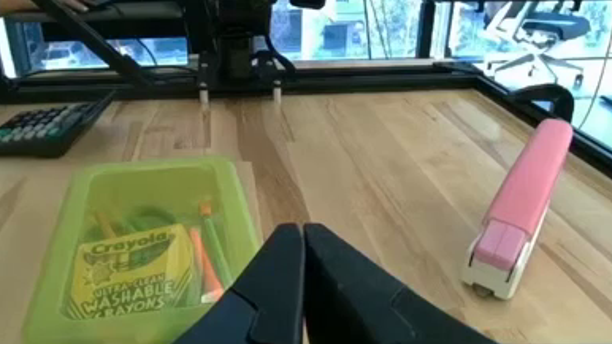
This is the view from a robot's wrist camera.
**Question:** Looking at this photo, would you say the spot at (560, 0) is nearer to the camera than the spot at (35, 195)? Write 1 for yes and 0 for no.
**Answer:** 0

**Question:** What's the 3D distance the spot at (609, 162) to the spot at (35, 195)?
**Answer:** 58.2 centimeters

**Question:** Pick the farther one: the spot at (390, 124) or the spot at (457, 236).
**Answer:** The spot at (390, 124)

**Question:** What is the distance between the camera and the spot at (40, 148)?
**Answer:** 54.4 centimeters

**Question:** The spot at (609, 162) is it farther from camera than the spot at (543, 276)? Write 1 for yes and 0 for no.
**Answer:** 1

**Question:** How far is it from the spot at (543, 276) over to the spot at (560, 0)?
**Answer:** 228.8 centimeters

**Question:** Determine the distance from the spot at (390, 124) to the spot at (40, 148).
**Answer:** 41.9 centimeters

